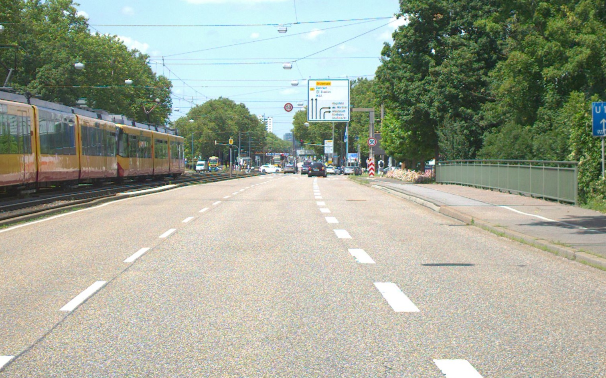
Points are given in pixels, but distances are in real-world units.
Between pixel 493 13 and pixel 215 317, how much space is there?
64034mm

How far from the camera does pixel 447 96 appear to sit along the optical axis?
241ft

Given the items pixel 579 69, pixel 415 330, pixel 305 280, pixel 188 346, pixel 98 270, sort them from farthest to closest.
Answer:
pixel 579 69
pixel 98 270
pixel 305 280
pixel 415 330
pixel 188 346

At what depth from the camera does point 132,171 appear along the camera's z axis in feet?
249

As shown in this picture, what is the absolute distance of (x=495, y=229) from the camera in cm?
2830

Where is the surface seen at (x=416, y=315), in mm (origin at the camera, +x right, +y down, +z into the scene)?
(1067, 1178, 12901)

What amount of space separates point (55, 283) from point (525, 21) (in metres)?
55.0

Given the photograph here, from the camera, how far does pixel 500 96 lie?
7408 centimetres

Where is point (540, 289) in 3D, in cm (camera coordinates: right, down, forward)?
(271, 114, 1571)

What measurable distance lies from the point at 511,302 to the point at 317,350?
4.09m

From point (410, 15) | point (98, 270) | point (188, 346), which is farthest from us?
point (410, 15)

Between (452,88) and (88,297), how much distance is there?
2425 inches

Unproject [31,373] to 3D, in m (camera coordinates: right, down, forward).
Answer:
(-1.85, 1.26, 9.36)

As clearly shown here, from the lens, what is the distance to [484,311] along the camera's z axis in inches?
526

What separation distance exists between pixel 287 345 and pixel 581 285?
6.55 meters

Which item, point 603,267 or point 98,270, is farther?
point 603,267

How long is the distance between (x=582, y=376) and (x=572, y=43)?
184 feet

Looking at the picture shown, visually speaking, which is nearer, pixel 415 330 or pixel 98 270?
pixel 415 330

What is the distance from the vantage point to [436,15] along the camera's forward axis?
250 feet

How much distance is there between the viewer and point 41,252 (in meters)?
20.4

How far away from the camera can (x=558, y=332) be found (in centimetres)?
1188

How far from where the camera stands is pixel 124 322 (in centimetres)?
1228

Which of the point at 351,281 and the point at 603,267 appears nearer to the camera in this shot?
the point at 351,281
